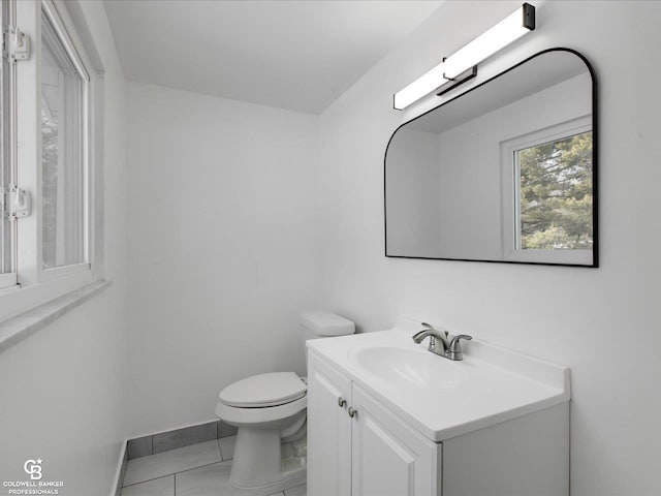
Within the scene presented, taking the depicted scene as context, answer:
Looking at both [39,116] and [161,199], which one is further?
[161,199]

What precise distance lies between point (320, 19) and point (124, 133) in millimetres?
1313

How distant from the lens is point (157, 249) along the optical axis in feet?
7.08

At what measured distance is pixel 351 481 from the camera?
1174 millimetres

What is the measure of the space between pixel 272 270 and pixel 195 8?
1552 mm

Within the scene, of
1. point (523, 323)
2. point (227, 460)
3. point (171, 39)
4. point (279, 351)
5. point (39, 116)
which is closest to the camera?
point (39, 116)

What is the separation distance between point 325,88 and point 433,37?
85 cm

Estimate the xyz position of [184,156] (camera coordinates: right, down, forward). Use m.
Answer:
(-0.94, -0.59, 2.23)

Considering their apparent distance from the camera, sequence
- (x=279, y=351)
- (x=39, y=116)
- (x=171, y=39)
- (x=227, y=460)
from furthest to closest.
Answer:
1. (x=279, y=351)
2. (x=227, y=460)
3. (x=171, y=39)
4. (x=39, y=116)

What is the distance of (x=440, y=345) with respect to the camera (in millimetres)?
1365

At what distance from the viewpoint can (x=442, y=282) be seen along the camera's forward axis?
1.49m

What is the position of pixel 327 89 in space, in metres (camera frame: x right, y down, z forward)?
(-0.02, -1.03, 2.24)

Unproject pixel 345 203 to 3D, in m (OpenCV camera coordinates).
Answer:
(0.10, -0.30, 2.27)

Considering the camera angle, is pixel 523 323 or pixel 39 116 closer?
pixel 39 116

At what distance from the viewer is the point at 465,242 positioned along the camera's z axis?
4.53 ft

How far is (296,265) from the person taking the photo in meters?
2.55

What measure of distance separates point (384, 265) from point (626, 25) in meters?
1.28

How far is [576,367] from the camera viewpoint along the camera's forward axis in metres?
1.00

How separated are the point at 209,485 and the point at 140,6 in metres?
2.33

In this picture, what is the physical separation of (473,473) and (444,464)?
0.10 meters

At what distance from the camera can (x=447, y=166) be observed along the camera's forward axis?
4.85 feet

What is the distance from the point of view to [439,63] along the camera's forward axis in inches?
58.9

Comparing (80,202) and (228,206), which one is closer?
(80,202)
